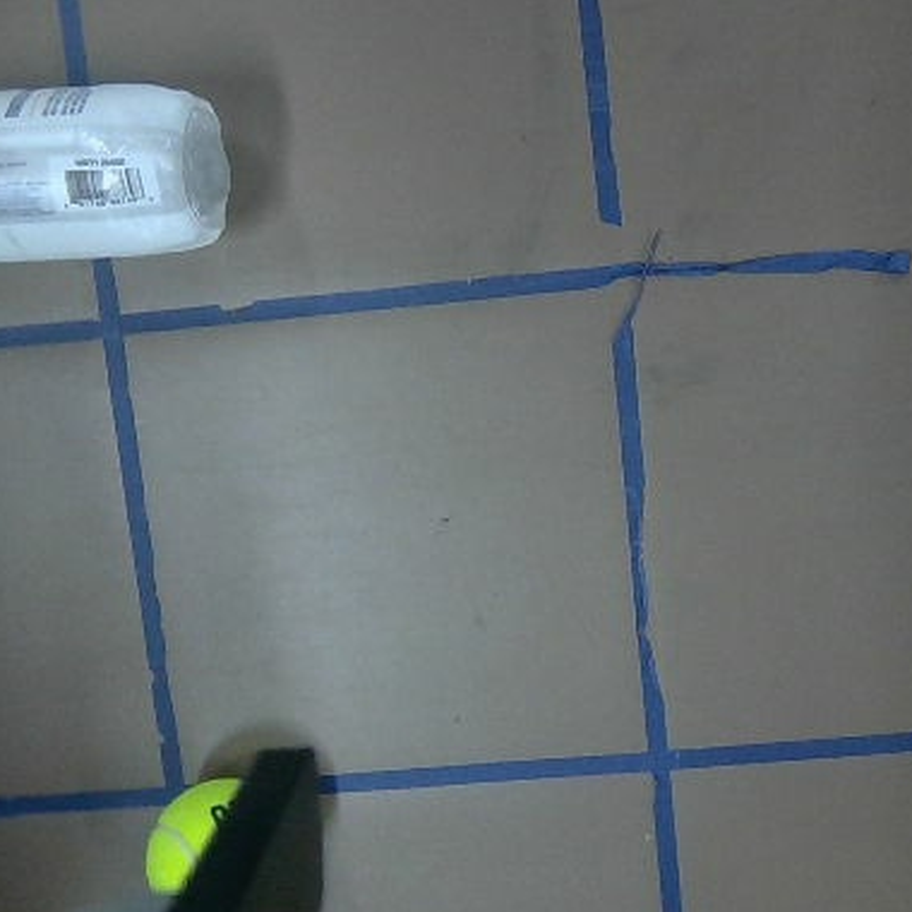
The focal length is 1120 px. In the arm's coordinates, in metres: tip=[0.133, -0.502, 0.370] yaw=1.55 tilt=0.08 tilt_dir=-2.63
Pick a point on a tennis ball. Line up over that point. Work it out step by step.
Tennis ball: at (188, 824)
Going straight down, the gripper lands at: (634, 459)
Gap right in the picture ≈ -0.208 m
Gap up in the picture ≈ -0.159 m
Picture right, in the arm's axes = (cos(yaw), sin(yaw)) = (cos(1.55), sin(1.55)) = (0.021, 1.000)
Picture up, in the arm's axes = (-sin(yaw), cos(yaw)) = (-1.000, 0.021)
Move = gap right × picture right + gap up × picture up = -0.208 × (0.021, 1.000) + (-0.159) × (-1.000, 0.021) = (0.155, -0.211) m
New position = tip + move = (0.133, -0.502) + (0.155, -0.211) = (0.288, -0.713) m
Distance to move = √(0.155² + (-0.211)²) = 0.262 m
Already lined up (within 0.02 m)? 0.262 ≥ 0.02, so no
